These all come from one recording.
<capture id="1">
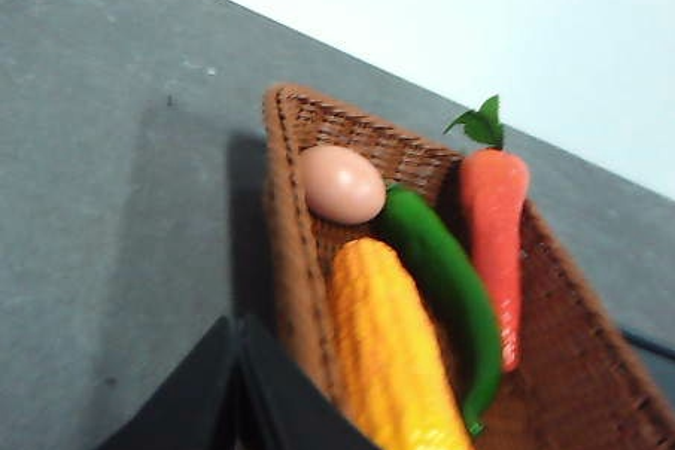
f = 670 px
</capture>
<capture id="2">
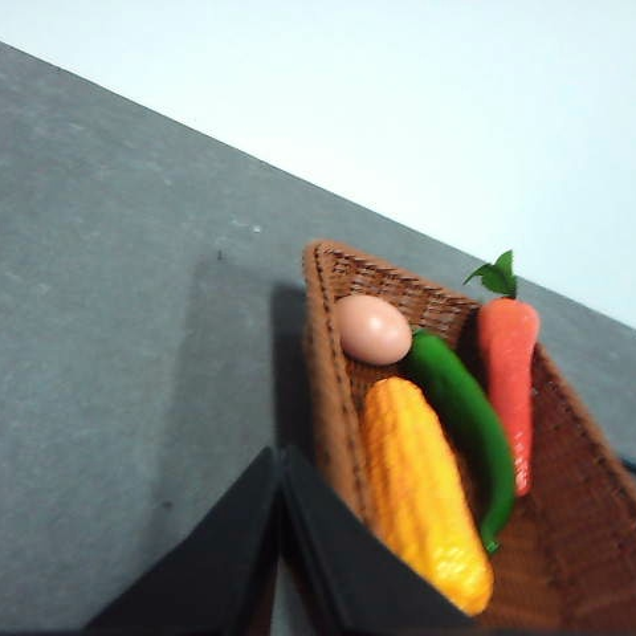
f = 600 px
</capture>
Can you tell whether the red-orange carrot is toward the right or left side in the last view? right
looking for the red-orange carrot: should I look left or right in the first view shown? right
